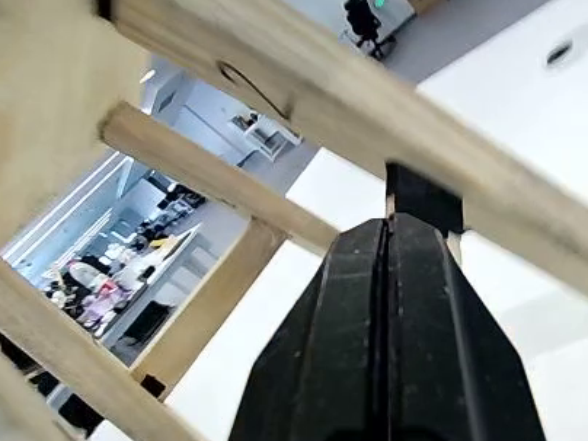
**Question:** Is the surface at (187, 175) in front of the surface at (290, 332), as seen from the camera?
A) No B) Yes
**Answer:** A

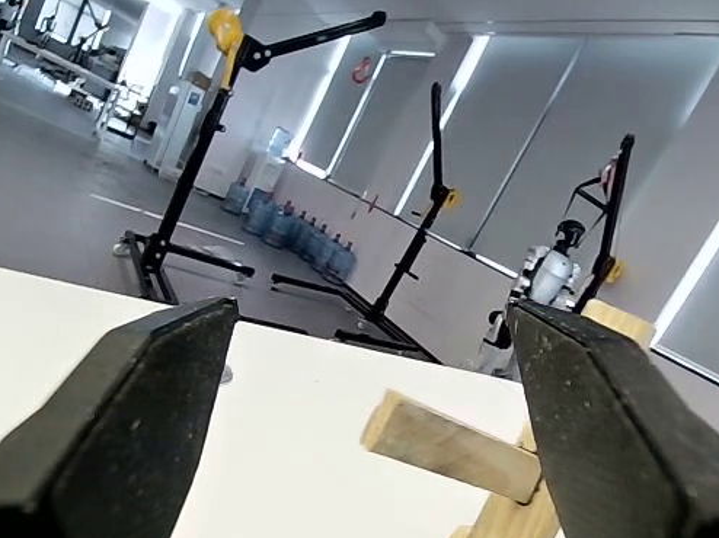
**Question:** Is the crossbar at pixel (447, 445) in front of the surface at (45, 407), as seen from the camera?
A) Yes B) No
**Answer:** B

